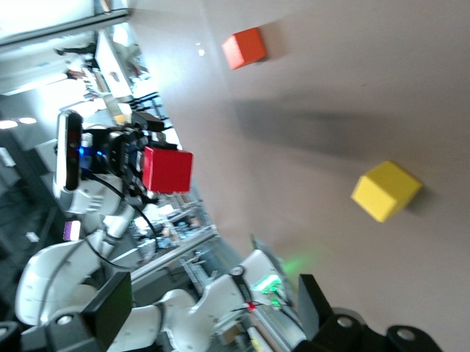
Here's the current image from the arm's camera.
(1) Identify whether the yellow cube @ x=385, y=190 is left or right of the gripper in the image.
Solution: Going by the photo, right.
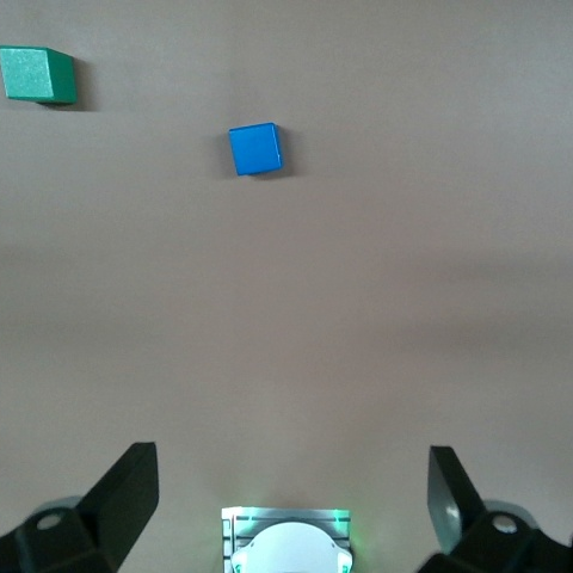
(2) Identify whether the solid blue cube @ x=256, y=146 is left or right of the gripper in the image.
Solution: Going by the photo, left.
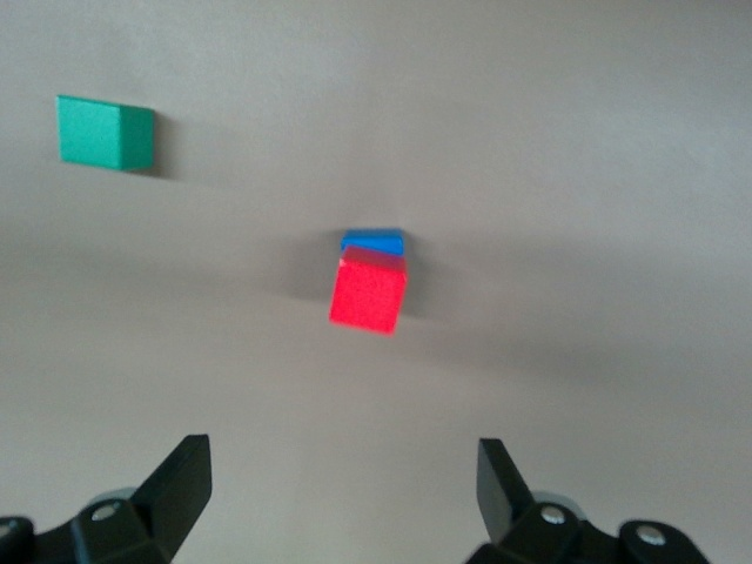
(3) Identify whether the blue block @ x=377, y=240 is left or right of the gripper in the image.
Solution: Going by the photo, right.
